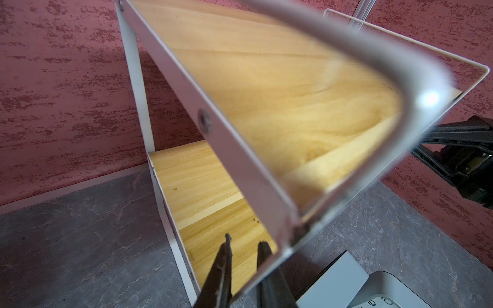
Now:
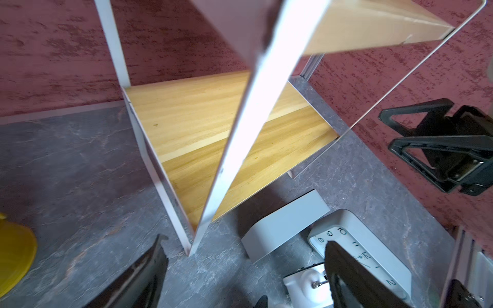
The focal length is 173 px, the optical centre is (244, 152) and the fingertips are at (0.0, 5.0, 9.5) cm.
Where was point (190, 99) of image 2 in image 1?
[207, 159]
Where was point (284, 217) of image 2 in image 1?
[321, 294]
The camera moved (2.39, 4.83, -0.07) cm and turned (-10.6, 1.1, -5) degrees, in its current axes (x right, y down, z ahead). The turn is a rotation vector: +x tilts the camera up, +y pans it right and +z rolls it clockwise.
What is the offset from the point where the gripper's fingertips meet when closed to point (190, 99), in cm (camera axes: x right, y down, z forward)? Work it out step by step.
In image 1: (207, 159)
Lens distortion: small, but non-square pixels can throw off triangulation
Depth by eye ≈ 25.0 cm
Right of the camera ≈ -7.9 cm
Down from the camera ≈ -7.3 cm
From the fingertips = (right, down, depth) - fingertips = (-7.9, -7.3, 25.0) - (0.0, 5.0, 9.5) = (-7.9, -12.3, 15.5) cm
Would closing now pinch that exact spot? no
